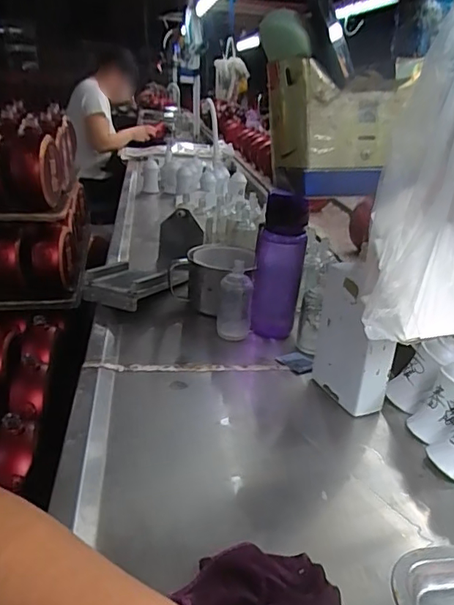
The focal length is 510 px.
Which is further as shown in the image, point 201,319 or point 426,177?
point 201,319

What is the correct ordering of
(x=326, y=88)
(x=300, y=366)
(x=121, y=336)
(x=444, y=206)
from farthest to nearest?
(x=121, y=336)
(x=300, y=366)
(x=326, y=88)
(x=444, y=206)

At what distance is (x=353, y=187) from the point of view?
21.94 inches

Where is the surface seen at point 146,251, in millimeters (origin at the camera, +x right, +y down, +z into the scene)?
(-195, -122, 1256)

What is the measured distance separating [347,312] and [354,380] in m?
0.087

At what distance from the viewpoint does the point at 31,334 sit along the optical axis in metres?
0.956

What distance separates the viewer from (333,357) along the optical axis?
66.5 centimetres

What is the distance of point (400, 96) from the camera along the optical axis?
1.780ft

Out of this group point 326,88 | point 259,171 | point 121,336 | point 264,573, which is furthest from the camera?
point 259,171

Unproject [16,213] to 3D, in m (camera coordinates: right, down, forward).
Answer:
(-0.382, -0.160, 0.964)

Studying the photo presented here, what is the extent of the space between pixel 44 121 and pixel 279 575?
107.0 cm

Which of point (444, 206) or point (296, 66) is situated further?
point (296, 66)

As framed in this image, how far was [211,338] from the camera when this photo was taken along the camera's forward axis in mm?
811

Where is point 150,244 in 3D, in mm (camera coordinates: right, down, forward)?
(-182, -137, 1244)

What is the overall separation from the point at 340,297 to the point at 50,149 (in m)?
0.699

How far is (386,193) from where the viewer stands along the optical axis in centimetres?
50.8

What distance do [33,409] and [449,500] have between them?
2.026 feet

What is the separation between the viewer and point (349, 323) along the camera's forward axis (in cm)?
63.0

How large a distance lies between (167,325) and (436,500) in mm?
501

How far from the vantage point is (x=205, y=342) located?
0.802 m

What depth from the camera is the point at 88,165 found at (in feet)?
8.103

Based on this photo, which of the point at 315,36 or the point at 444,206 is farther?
the point at 315,36

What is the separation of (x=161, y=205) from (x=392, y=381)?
47.08 inches
